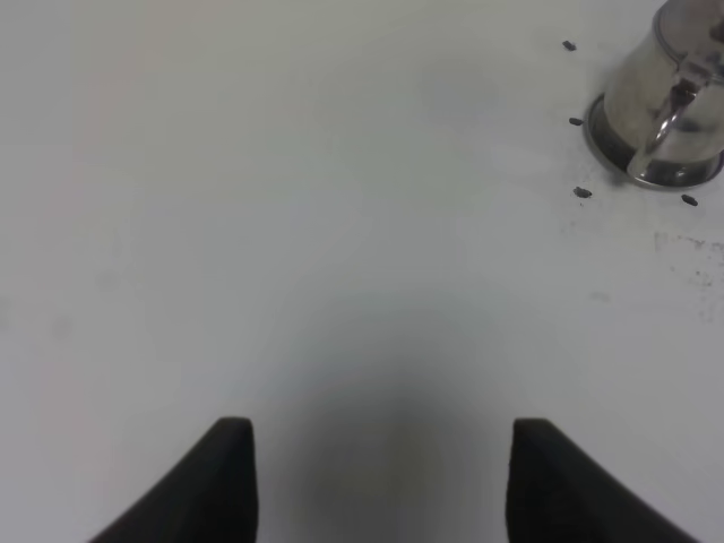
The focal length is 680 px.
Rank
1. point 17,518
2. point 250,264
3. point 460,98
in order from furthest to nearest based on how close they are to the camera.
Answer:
point 460,98
point 250,264
point 17,518

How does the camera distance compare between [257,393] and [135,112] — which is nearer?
[257,393]

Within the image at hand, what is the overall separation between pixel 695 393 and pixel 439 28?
0.309m

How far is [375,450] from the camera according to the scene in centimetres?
33.7

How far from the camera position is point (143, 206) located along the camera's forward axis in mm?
402

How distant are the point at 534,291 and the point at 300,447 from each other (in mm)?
161

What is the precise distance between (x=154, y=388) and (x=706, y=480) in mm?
279

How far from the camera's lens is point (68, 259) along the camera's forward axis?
0.378 metres

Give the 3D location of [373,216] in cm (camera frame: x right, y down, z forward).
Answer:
(0.4, -3.6, 41.3)

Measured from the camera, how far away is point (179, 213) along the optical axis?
0.401 metres

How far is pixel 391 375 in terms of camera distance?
359mm

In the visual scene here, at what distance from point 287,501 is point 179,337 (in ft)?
0.337

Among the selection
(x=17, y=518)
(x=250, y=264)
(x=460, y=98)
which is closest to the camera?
(x=17, y=518)

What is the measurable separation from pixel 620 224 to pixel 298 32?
0.262 meters

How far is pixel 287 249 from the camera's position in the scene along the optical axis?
0.394m

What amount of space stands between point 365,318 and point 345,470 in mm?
84

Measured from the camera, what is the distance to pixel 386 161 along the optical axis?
43.8 centimetres

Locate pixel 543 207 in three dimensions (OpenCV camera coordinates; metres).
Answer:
(0.110, -0.043, 0.429)

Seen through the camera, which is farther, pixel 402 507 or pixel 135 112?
pixel 135 112

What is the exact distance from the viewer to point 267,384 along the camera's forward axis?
13.76 inches

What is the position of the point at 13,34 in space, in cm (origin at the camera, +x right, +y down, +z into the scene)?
(-24.3, -16.6, 47.5)

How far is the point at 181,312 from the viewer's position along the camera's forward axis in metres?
0.367
